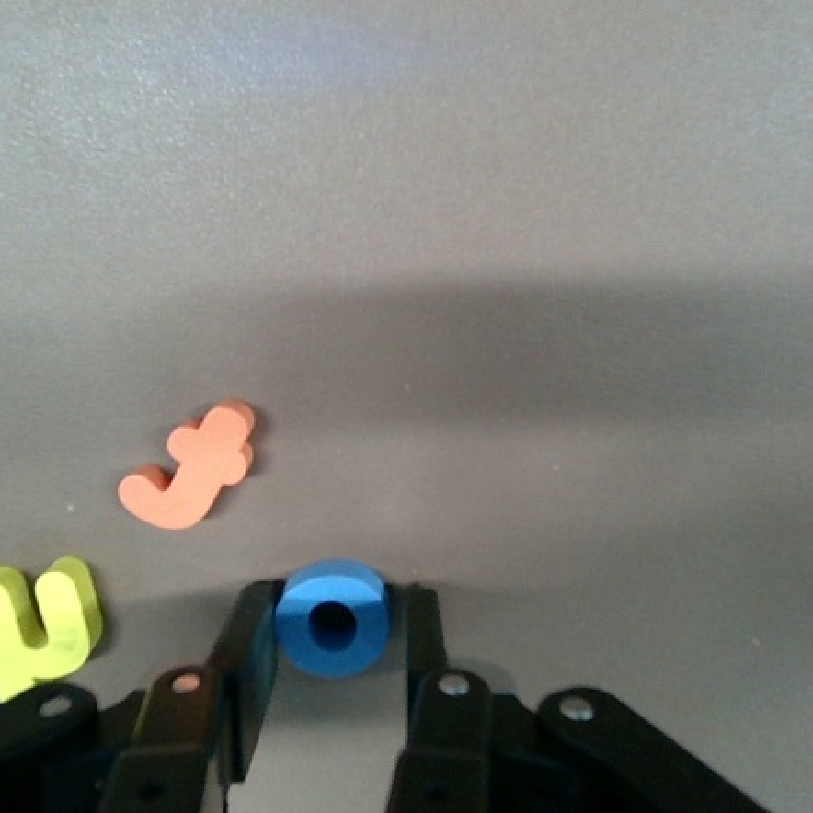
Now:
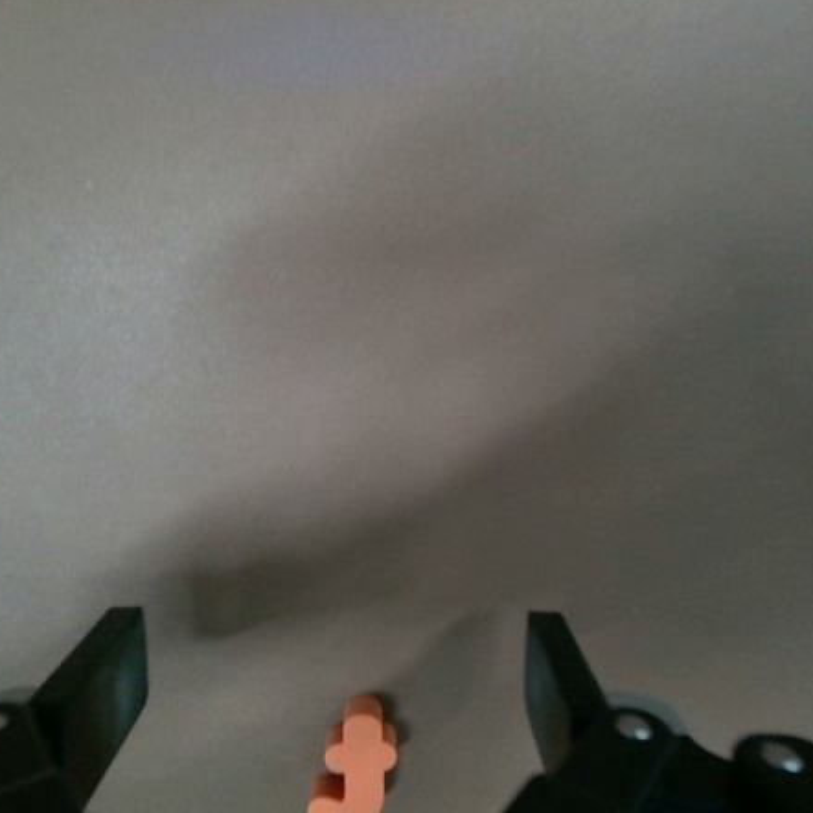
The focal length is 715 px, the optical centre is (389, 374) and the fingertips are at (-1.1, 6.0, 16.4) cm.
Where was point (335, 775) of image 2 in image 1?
[169, 466]
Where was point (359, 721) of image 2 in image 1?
[226, 414]
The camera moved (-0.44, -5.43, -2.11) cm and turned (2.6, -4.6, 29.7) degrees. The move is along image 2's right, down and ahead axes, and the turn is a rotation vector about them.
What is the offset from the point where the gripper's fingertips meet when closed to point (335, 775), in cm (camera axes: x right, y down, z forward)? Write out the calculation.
Same point in image 1: (169, 466)
Lens distortion: small
Corrected for the turn = (169, 466) rotated by (-2.6, 4.6, -29.7) degrees = (308, 578)
Parallax in y = 578 - 775 = -197 px
Pixels from centre = 578 - 374 = 204 px
Depth = (focal length * move down - pixels from centre * move ahead) / parallax = (715 * (-5.43) - 204 * (-2.11)) / (-197) = (-3882.45 - (-430.44)) / (-197) = -3452.01 / (-197) = 17.5 cm
Right of the camera = (x - centre x) * depth / focal length = (335 - 389) * 17.5 / 715 = -1.3 cm
Down from the camera = (y - centre y) * depth / focal length = (775 - 374) * 17.5 / 715 = 9.8 cm
Offset = (right, down, depth) - fingertips = (-1.3, 9.8, 17.5) - (-1.1, 6.0, 16.4) = (-0.2, 3.8, 1.1) cm
Between the fingers? no
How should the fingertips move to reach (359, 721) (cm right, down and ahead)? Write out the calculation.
Same point in image 1: (226, 414)
Lens distortion: small
Corrected for the turn = (226, 414) rotated by (-2.6, 4.6, -29.7) degrees = (331, 505)
Parallax in y = 505 - 721 = -216 px
Pixels from centre = 505 - 374 = 131 px
Depth = (focal length * move down - pixels from centre * move ahead) / parallax = (715 * (-5.43) - 131 * (-2.11)) / (-216) = (-3882.45 - (-276.41)) / (-216) = -3606.04 / (-216) = 16.7 cm
Right of the camera = (x - centre x) * depth / focal length = (359 - 389) * 16.7 / 715 = -0.7 cm
Down from the camera = (y - centre y) * depth / focal length = (721 - 374) * 16.7 / 715 = 8.1 cm
Offset = (right, down, depth) - fingertips = (-0.7, 8.1, 16.7) - (-1.1, 6.0, 16.4) = (0.4, 2.1, 0.3) cm
Between the fingers? no
